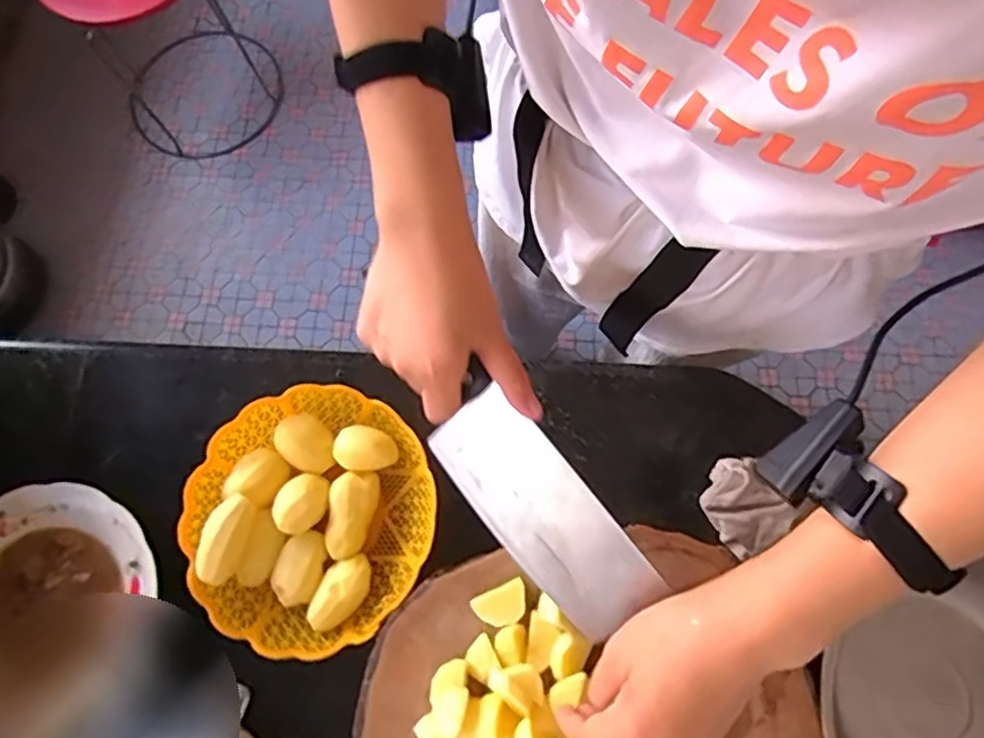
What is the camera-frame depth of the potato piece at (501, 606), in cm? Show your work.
Edge pixels: (472, 610), (525, 585)
Physical size across the line of sight ≈ 4.4 cm
Size in the image = √((525 - 472)² + (610 - 585)²) = 59 px
Focal length ≈ 660 px
Depth = focal length × physical size / size in the image = 660 × 4.4 / 59 = 49.2 cm
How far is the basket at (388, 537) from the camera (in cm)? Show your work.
Edge pixels: (306, 382), (307, 662)
Physical size across the line of sight ≈ 23.6 cm
Size in the image = √((307 - 306)² + (662 - 382)²) = 280 px
Depth = focal length × physical size / size in the image = 660 × 23.6 / 280 = 55.6 cm
